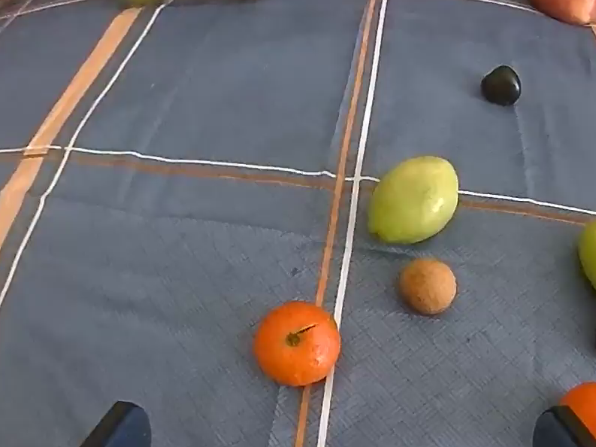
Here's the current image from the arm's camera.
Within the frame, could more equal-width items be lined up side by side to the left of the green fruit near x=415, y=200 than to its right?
Yes

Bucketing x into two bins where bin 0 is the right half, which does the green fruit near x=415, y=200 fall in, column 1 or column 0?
Column 0

